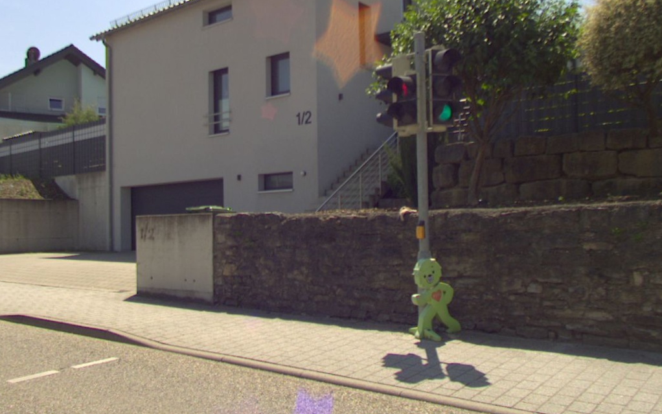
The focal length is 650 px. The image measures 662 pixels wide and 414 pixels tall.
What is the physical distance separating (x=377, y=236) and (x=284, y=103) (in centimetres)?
947

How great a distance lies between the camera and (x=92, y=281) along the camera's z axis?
12.5 meters

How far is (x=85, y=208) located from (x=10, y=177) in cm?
603

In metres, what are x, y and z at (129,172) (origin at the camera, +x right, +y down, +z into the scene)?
(-6.70, -1.12, 20.81)

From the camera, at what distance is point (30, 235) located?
21369 mm

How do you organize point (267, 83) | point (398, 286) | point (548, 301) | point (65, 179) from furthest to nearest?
point (65, 179), point (267, 83), point (398, 286), point (548, 301)

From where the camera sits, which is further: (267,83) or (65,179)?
(65,179)

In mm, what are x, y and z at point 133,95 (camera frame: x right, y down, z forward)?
(-6546, -3575, 20728)

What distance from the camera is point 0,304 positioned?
10.3 metres

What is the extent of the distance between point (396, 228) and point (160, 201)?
14.1m

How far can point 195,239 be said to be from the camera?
9.78 meters

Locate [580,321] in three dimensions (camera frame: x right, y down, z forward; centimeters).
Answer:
(240, 109, 665)

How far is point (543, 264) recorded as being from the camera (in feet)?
22.7

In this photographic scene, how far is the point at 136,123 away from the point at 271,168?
614cm

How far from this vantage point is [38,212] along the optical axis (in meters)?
21.6

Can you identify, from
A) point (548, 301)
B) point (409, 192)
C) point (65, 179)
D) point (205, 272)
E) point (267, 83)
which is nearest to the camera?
point (548, 301)

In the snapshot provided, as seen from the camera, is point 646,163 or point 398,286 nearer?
point 398,286

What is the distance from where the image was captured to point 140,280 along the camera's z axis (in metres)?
12.1

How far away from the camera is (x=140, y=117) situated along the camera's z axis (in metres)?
20.6

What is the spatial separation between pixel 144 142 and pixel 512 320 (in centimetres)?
1577

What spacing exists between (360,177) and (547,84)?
16.5 feet

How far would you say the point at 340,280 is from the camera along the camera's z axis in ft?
27.0

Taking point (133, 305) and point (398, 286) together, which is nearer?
point (398, 286)
